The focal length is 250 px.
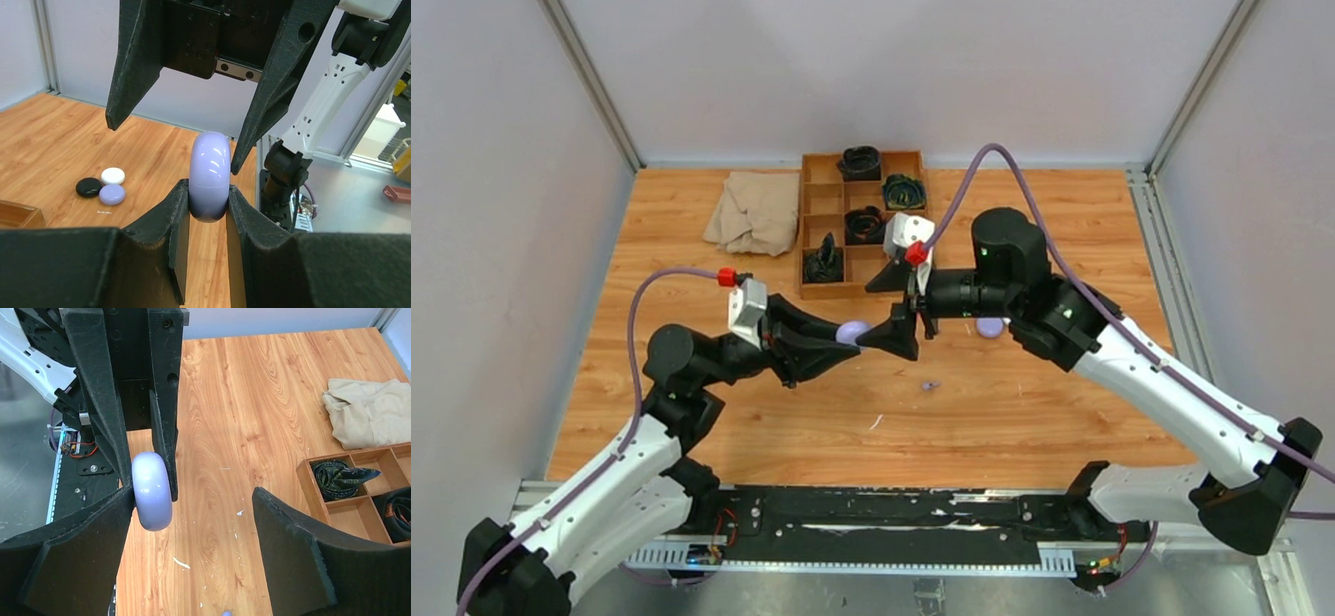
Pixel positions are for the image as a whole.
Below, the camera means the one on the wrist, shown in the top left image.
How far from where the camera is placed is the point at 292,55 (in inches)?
4.96

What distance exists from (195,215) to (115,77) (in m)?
0.087

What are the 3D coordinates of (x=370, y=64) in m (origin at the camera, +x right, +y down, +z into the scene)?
(0.272, -0.153, 0.417)

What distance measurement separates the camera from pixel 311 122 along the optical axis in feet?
1.551

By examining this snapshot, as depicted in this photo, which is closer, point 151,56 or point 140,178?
point 151,56

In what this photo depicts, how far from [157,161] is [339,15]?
23.50 inches

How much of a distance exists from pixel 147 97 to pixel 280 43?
77.8cm

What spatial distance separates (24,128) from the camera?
0.631 metres

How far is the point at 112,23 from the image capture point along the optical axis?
73.5 cm

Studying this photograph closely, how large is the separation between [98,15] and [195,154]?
0.795m

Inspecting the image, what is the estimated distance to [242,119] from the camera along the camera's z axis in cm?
84.0

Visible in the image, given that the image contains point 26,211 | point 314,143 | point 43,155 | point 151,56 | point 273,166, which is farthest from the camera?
point 43,155

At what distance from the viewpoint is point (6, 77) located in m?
0.696

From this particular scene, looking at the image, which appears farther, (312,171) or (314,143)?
(312,171)

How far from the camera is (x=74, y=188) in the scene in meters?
0.508

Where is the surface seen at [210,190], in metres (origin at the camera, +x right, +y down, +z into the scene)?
(0.000, 0.016, 0.115)

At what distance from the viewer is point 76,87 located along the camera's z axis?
34.30 inches
